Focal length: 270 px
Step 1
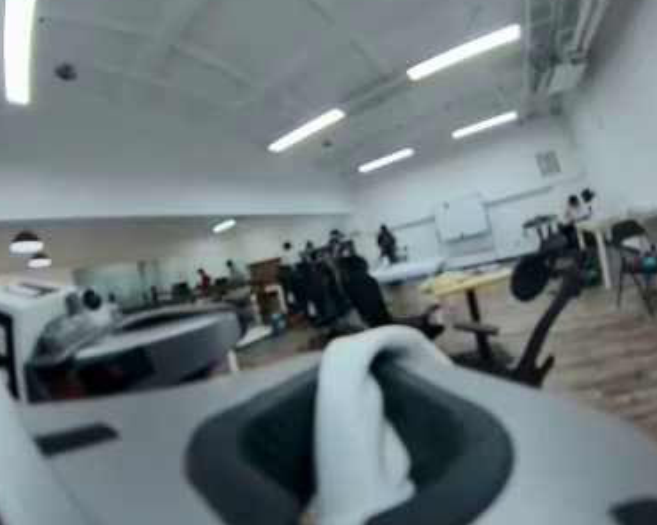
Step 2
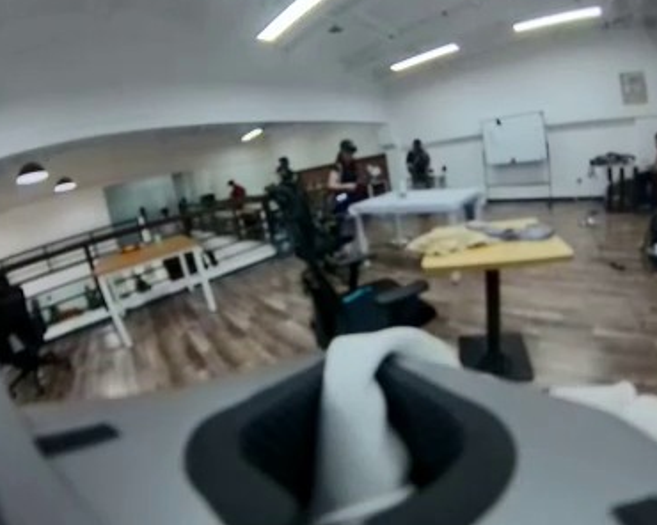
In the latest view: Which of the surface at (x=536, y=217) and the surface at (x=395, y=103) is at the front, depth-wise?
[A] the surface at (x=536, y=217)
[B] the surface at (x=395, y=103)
[A] the surface at (x=536, y=217)
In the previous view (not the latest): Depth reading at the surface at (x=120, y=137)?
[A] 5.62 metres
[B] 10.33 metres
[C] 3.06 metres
[C] 3.06 metres
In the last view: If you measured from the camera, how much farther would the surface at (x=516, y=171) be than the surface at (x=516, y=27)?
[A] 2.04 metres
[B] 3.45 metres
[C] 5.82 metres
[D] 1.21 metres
[A] 2.04 metres
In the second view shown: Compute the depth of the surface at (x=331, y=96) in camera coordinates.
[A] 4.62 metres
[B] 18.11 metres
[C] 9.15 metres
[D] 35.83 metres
[A] 4.62 metres
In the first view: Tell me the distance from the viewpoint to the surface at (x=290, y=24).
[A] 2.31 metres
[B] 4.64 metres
[A] 2.31 metres
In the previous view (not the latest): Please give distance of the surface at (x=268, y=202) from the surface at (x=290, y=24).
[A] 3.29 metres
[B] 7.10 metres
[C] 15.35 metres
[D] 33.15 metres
[A] 3.29 metres
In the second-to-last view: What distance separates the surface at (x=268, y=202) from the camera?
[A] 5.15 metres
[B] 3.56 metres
[A] 5.15 metres
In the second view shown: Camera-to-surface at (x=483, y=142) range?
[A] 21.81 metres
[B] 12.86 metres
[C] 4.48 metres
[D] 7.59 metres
[C] 4.48 metres
